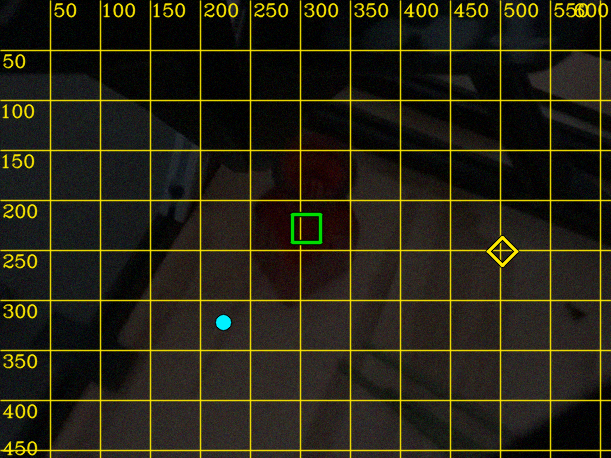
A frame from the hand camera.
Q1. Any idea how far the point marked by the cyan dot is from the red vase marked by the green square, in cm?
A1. roughly 9.6 centimeters

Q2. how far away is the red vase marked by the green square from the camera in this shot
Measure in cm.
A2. It's 20.0 centimeters away.

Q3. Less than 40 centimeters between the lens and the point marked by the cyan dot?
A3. Yes.

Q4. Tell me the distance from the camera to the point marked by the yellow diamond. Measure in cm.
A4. 29.2 centimeters from the camera.

